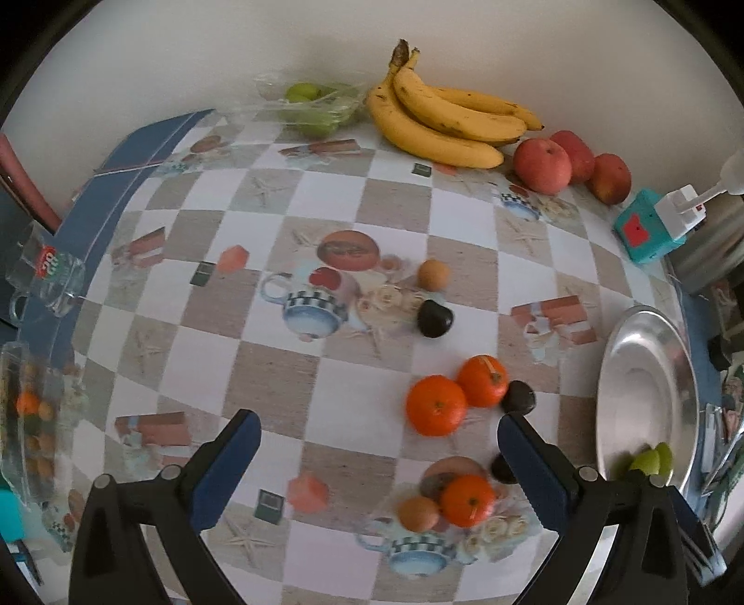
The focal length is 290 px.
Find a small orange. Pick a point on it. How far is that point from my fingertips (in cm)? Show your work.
Where the fingertips would meet: at (376, 402), depth ≈ 13.1 cm
Small orange: at (435, 402), depth ≈ 16.8 cm
Forward = object depth - fingertip depth = 16.8 - 13.1 = 3.7 cm
Right of the fingertips ≈ 3.6 cm
Down from the fingertips ≈ 1.1 cm
Distance = √(forward² + right² + down²) = √(3.7² + 3.6² + 1.1²) = 5.3 cm
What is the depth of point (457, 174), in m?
0.280
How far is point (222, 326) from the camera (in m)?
0.210
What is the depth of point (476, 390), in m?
0.178
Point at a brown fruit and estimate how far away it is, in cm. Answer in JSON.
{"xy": [417, 513], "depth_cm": 15.4}
